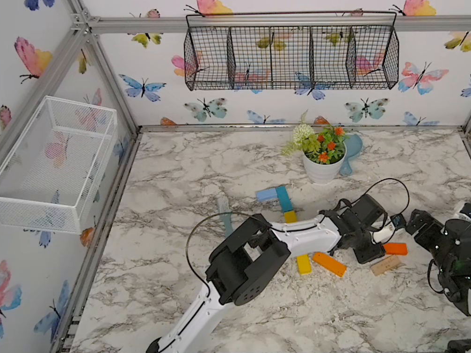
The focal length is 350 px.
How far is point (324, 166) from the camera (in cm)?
100.5
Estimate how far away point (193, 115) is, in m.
1.242
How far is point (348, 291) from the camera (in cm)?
88.0
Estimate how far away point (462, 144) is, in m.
1.201
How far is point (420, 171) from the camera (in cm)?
112.3
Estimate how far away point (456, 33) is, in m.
1.005
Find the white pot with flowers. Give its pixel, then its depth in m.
(322, 150), 0.989 m
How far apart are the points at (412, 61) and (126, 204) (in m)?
0.966
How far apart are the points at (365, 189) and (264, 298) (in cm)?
44.0
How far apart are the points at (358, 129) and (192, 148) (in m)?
0.582
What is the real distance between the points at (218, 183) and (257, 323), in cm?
42.8
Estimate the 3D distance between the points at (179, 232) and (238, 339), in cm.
33.2
